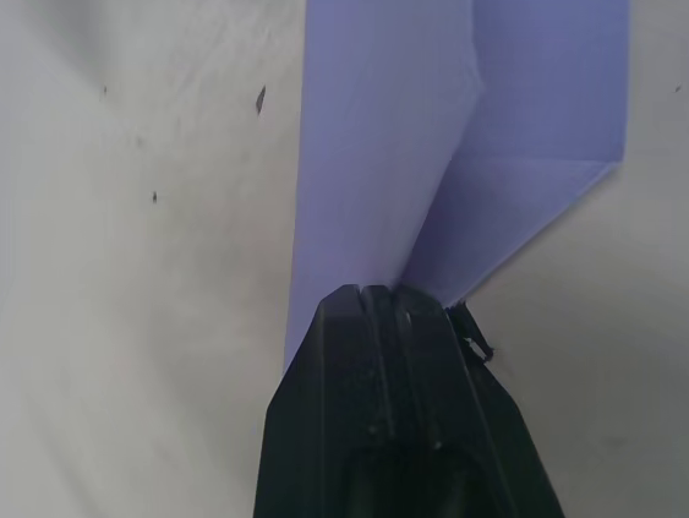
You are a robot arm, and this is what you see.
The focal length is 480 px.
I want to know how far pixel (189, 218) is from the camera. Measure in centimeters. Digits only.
15.9
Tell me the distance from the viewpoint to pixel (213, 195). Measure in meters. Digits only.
0.151
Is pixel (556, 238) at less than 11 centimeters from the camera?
Yep.
